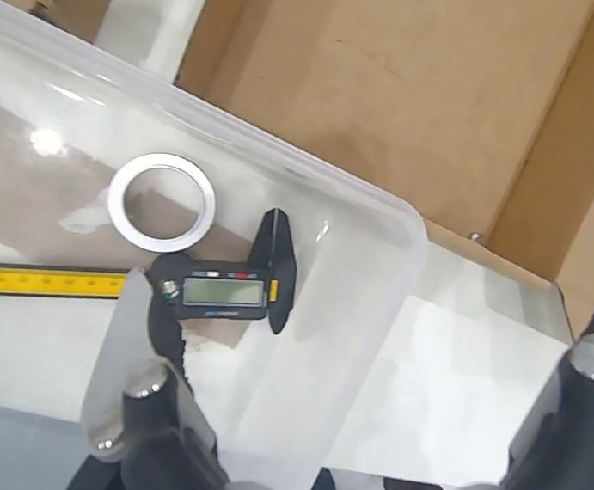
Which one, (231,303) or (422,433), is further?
(422,433)

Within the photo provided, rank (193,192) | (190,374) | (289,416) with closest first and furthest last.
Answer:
(289,416) < (193,192) < (190,374)

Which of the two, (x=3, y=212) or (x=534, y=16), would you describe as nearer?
(x=3, y=212)

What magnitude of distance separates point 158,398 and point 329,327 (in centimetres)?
13.7

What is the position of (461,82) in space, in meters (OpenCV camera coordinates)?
(0.102, -0.102, 0.245)

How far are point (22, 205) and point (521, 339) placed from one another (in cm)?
33.0

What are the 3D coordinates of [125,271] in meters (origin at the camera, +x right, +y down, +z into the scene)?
(-0.089, 0.014, 0.234)

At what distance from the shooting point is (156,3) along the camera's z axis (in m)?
0.213

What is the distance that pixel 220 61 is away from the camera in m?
0.220

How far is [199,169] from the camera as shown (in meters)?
0.220

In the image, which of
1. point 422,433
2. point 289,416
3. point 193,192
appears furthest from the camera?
point 422,433

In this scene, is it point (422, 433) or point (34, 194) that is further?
point (422, 433)

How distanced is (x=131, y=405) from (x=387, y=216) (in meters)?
0.107

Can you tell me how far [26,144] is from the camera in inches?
8.47

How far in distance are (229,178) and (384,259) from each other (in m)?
0.102

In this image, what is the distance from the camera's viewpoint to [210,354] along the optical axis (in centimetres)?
25.4

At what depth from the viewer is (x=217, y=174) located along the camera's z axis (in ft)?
0.765

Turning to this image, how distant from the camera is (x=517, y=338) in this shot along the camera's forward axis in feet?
0.974

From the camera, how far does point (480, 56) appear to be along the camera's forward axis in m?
0.244

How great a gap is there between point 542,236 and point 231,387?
0.212 metres

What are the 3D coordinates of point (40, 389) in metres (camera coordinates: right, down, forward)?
(-0.137, 0.078, 0.240)

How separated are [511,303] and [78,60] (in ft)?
0.956

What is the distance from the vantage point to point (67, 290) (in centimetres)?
22.3
